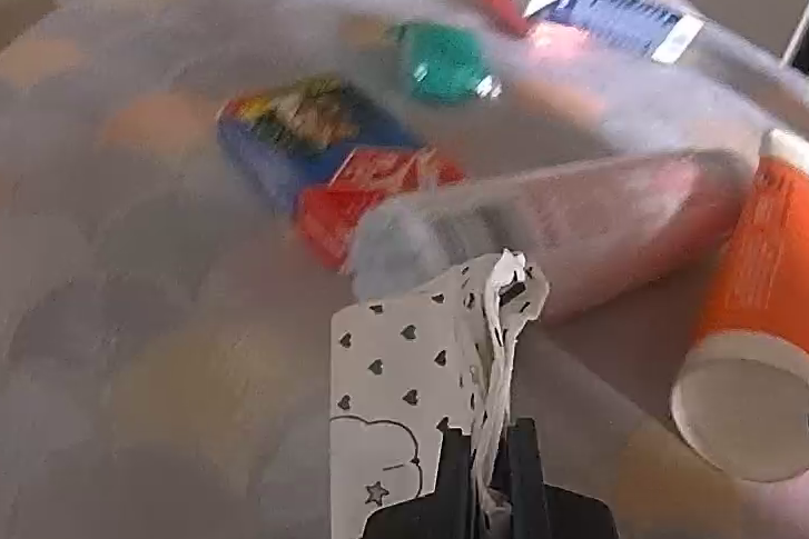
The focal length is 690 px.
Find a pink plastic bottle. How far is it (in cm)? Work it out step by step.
Location: (570, 230)
Endpoints: (538, 169), (564, 318)
Apparent span = √((564 − 538)² + (318 − 169)²) = 151 px
Actual span ≈ 4.6 cm
Depth = focal length × actual span / apparent span = 690 × 4.6 / 151 = 21.0 cm
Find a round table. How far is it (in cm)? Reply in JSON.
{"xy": [68, 342], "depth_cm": 17.3}
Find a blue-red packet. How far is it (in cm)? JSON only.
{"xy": [326, 155], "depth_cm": 23.6}
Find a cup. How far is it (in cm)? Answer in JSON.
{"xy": [791, 299], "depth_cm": 19.0}
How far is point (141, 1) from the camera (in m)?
0.32
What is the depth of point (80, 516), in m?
0.14
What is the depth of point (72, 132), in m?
0.23
